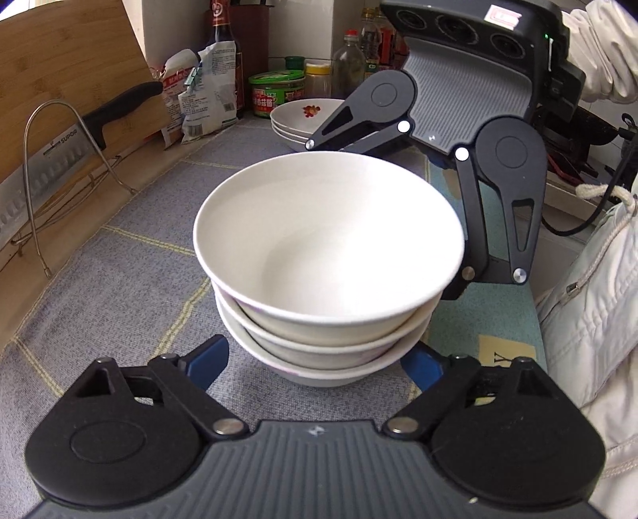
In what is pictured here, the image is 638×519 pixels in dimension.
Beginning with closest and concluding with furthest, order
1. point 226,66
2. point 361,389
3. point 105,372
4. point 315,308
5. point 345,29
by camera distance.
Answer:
1. point 105,372
2. point 315,308
3. point 361,389
4. point 226,66
5. point 345,29

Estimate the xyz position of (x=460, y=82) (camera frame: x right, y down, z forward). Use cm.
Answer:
(7.9, -10.1, 12.6)

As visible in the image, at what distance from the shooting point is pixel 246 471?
4.5 cm

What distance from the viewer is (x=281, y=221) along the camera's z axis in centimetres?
15.1

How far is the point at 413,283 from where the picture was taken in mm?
124

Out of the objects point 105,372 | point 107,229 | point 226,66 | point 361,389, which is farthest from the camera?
point 226,66

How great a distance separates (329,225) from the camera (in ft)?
0.521

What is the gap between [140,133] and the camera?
0.293m

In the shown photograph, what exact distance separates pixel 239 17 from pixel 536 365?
60.3cm

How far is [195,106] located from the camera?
1.222 ft

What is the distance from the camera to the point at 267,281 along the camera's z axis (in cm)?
14.0

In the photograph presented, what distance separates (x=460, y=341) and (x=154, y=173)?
1.241 ft

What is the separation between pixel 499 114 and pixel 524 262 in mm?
76

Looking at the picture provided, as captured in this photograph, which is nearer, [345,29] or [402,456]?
[402,456]

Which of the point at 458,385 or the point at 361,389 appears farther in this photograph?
the point at 361,389

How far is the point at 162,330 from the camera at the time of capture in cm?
17.3

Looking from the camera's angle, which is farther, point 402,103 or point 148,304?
point 148,304

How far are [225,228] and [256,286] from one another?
0.097 ft

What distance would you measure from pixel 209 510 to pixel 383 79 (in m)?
0.206

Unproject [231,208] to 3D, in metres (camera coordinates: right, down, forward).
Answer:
(-0.039, -0.027, 0.131)

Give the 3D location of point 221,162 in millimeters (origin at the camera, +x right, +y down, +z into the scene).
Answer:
(-118, -131, 343)

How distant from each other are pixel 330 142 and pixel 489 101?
10.4 cm

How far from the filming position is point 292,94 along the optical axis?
1.478 ft
